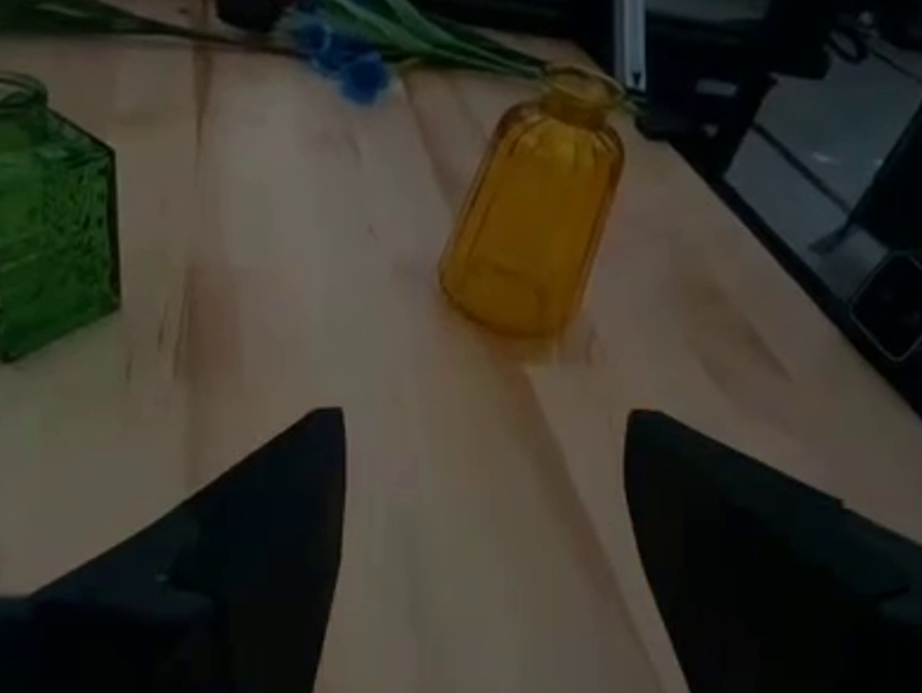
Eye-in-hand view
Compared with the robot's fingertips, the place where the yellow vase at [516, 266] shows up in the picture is higher.
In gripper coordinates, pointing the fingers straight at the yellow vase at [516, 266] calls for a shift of 29 mm right and 36 mm down.
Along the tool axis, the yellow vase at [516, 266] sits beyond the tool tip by 220 mm.
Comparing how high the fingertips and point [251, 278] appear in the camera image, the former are lower.
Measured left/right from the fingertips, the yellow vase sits 29 mm right.
